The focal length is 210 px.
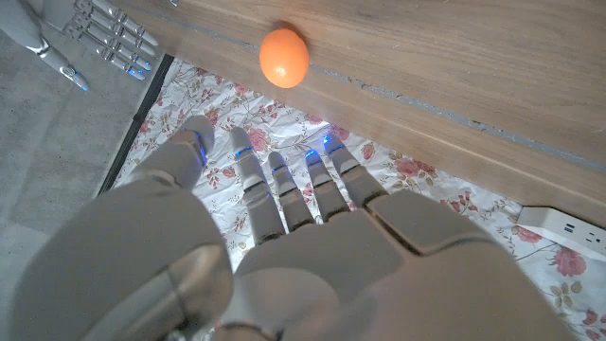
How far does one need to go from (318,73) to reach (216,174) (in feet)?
1.56

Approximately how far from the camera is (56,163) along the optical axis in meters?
0.75

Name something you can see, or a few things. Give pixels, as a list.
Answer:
- white power strip [567,224]

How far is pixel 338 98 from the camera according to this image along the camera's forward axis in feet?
1.49

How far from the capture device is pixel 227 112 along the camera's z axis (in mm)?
735

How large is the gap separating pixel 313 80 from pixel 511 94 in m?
0.30

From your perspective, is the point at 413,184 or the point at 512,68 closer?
the point at 512,68

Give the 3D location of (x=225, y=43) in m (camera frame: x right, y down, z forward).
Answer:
(-0.161, -0.271, 0.472)

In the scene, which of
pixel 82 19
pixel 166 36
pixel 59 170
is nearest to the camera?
pixel 82 19

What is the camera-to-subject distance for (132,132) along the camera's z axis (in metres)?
0.88

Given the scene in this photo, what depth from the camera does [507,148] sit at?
0.32 metres

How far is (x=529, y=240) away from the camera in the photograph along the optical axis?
1.590ft

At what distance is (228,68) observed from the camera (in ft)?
2.06

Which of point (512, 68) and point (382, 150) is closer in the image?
point (512, 68)

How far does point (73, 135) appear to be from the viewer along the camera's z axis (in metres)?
0.76

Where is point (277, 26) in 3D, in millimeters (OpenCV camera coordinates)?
(-31, -208, 324)

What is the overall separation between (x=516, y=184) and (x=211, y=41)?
703 millimetres

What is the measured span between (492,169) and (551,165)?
0.309 ft
